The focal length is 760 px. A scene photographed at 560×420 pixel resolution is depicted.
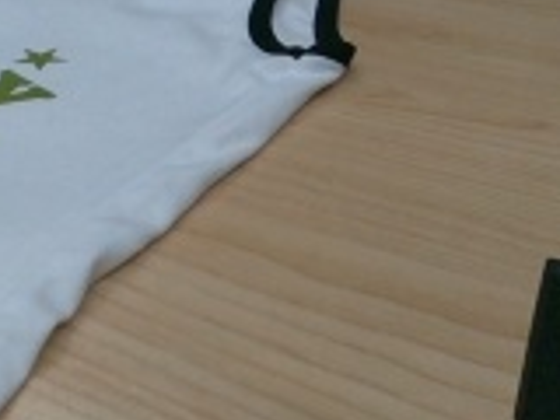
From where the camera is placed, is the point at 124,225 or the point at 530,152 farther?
the point at 530,152

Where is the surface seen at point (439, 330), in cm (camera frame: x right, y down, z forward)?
(3.6, 2.9, 18.7)

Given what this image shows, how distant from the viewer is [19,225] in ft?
0.637

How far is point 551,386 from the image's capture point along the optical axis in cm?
10.1

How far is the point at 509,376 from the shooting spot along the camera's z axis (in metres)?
0.177

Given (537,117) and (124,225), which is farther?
(537,117)

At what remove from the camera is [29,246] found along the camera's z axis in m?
0.187

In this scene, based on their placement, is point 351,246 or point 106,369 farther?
point 351,246

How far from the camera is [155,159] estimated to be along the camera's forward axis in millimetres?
228

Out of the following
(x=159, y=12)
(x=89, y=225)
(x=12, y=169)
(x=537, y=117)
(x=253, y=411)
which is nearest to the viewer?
(x=253, y=411)

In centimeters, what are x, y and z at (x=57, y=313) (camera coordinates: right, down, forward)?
(-5.1, 2.4, 16.9)

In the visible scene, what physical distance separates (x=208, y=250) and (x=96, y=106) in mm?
82

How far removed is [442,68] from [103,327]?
0.621ft

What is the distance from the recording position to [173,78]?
10.75 inches

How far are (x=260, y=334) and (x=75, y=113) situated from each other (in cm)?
11.2

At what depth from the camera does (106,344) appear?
169mm

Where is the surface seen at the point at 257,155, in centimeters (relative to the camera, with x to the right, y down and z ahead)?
(-0.8, -1.7, 24.3)

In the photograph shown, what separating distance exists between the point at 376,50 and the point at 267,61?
0.173 feet

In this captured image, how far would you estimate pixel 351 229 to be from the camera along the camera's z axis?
21.6cm

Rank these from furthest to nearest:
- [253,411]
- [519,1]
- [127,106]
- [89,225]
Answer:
[519,1] > [127,106] > [89,225] > [253,411]

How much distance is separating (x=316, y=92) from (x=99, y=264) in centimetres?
12.6

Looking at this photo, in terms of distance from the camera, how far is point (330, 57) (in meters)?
0.288

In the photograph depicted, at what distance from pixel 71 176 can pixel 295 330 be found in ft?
0.273
